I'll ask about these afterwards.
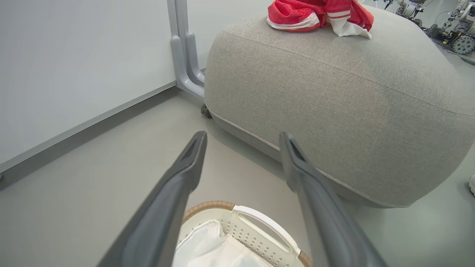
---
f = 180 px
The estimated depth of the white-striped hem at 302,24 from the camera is 34.7 centimetres.
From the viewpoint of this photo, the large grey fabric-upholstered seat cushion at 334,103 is 31.7 centimetres away.
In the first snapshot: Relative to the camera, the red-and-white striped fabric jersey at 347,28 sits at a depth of 35.7 centimetres.
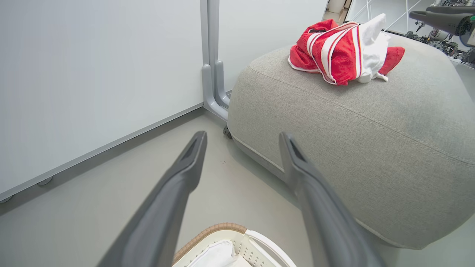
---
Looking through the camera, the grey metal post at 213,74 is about 73.2 centimetres away.
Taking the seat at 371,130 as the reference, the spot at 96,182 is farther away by 20.3 centimetres.
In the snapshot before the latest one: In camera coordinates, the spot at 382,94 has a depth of 28.7 centimetres.
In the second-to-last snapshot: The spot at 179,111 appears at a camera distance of 66.9 centimetres.
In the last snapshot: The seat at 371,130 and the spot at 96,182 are 70.4 centimetres apart.
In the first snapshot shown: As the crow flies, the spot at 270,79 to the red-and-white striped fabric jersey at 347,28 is 18.8 centimetres.
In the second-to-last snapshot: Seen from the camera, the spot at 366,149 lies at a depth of 32.0 centimetres.
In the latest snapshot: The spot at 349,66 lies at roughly 32.5 centimetres from the camera.
